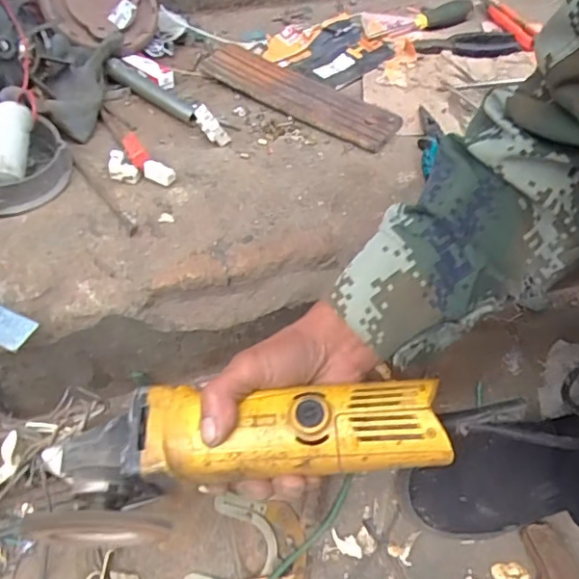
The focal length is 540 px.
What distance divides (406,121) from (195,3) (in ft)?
1.352

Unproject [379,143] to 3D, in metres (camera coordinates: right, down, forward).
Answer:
(0.104, -0.170, 0.628)

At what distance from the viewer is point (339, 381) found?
0.388 metres

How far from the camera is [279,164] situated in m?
0.610

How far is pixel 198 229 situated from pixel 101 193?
0.367ft

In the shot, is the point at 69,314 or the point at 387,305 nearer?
the point at 387,305

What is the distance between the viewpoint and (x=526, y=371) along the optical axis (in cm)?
64.4

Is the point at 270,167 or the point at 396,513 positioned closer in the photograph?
the point at 396,513

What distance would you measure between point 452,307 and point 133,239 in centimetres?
30.8

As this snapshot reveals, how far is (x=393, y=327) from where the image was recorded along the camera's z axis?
39.4 centimetres

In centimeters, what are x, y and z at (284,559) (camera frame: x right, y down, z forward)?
(-0.5, 23.9, 48.6)

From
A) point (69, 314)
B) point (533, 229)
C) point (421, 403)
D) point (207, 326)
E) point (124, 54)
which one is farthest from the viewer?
point (124, 54)

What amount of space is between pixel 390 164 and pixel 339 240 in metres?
0.122

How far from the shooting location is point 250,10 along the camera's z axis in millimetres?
863

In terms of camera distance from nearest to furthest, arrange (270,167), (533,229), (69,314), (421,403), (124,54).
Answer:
1. (421,403)
2. (533,229)
3. (69,314)
4. (270,167)
5. (124,54)

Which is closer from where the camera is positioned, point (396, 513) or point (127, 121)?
point (396, 513)

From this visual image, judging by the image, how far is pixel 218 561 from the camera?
488mm

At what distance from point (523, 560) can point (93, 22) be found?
781mm

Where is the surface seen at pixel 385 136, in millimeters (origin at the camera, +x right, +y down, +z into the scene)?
(113, -180, 635)

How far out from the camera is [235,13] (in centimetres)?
85.5

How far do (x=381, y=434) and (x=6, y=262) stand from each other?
370mm

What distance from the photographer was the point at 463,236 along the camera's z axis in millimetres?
377

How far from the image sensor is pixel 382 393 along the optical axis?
1.172 ft
